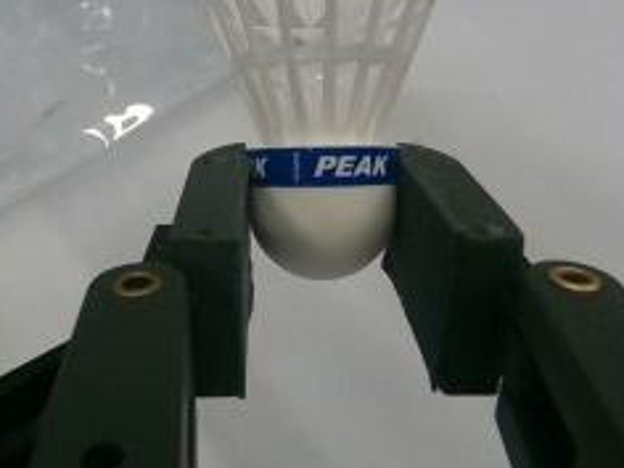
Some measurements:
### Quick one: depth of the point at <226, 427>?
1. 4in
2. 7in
2

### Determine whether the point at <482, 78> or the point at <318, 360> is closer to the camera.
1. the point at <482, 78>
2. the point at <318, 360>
2

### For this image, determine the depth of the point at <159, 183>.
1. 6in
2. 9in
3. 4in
2

